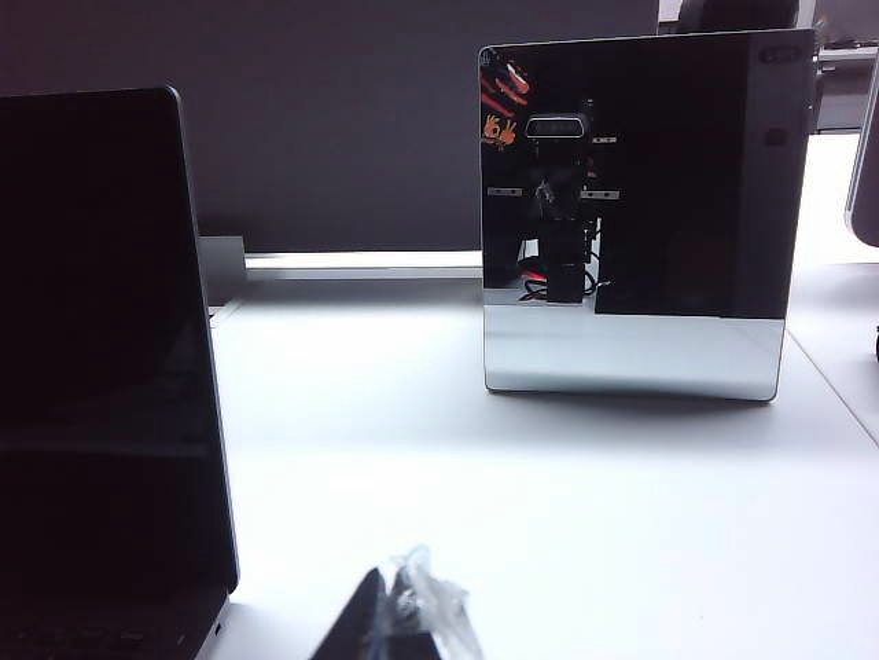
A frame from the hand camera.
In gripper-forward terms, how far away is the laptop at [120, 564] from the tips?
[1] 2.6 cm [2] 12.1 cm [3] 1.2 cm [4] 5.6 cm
[2] 12.1 cm
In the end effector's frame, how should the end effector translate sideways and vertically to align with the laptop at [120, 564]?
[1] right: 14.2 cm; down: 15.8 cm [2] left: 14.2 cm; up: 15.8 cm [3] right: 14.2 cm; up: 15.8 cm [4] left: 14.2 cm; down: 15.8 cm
[4] left: 14.2 cm; down: 15.8 cm
